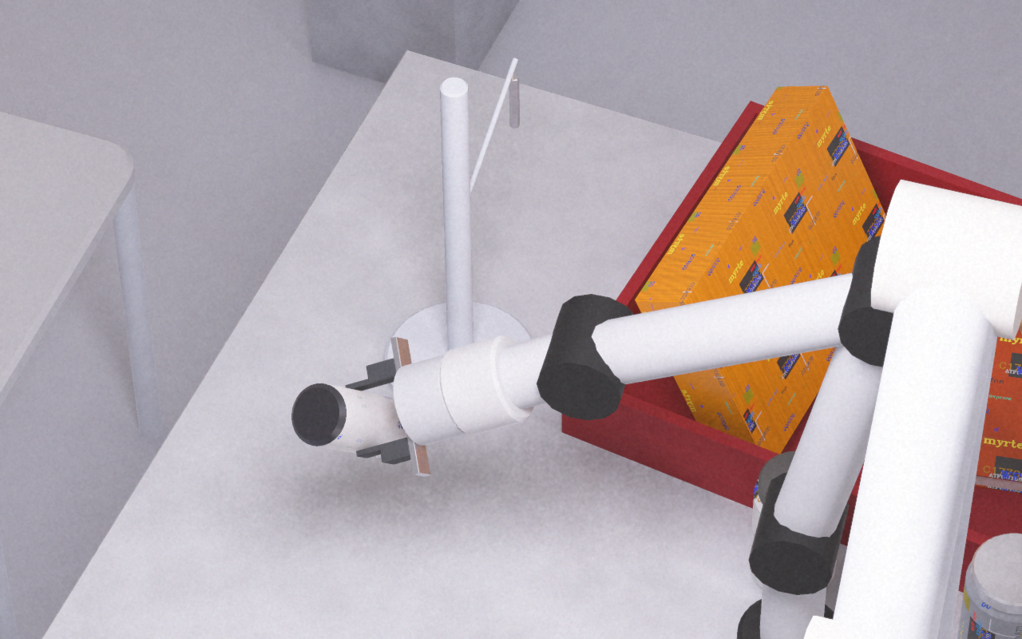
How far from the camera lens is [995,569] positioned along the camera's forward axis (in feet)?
10.354

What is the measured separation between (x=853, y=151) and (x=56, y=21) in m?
1.672

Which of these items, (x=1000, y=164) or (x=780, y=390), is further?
(x=1000, y=164)

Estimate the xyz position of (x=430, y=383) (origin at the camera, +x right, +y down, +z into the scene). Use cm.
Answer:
(-6.7, 5.4, 311.9)

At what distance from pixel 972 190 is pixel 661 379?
13.85 inches

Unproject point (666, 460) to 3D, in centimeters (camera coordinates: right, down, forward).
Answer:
(14.1, 12.8, 340.5)

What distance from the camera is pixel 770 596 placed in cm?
318.9

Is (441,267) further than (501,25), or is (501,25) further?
(501,25)

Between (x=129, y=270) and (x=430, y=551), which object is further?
(x=129, y=270)

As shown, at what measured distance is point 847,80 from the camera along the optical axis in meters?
4.788

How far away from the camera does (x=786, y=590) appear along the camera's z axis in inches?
124.03

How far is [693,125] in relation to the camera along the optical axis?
4736mm

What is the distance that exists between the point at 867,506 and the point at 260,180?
2138 millimetres

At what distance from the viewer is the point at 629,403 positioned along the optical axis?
11.080 ft

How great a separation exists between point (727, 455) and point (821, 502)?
0.292 metres

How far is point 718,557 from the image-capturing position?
3.356m

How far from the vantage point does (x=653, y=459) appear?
134.39 inches
